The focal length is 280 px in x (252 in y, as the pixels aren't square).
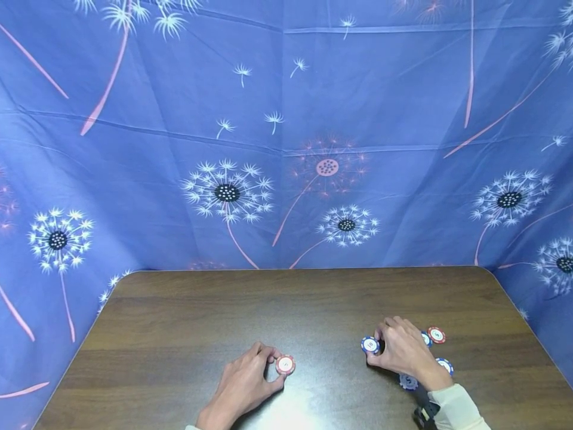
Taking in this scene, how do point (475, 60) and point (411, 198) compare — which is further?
point (411, 198)

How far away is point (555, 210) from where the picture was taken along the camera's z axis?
0.606 m

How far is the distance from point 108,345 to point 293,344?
388mm

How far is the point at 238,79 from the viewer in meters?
0.418

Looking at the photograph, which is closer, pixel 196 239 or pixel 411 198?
pixel 411 198

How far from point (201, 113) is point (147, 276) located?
0.523m

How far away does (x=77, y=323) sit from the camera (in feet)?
2.069

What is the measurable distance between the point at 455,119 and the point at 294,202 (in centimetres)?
33.7

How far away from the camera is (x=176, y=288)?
0.731 metres

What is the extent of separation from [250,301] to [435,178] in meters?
0.529

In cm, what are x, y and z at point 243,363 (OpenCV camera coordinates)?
(-7.6, 29.8, 51.0)

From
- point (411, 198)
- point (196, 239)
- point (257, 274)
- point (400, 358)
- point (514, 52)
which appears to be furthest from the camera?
point (257, 274)

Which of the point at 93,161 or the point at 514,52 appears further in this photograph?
the point at 93,161

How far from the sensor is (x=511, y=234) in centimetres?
67.6

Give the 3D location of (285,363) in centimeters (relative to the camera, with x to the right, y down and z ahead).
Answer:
(-0.1, 33.6, 56.9)

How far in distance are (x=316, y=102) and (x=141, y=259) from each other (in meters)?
0.607

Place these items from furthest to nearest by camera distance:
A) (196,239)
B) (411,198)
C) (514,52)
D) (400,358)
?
1. (196,239)
2. (411,198)
3. (400,358)
4. (514,52)

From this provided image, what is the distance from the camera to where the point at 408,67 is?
38.1 cm

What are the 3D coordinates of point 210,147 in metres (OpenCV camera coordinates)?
(-0.133, -0.131, 0.502)

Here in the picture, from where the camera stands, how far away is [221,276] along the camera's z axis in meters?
0.756

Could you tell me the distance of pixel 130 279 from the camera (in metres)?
0.762

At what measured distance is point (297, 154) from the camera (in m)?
0.505

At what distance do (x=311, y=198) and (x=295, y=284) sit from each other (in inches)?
11.15
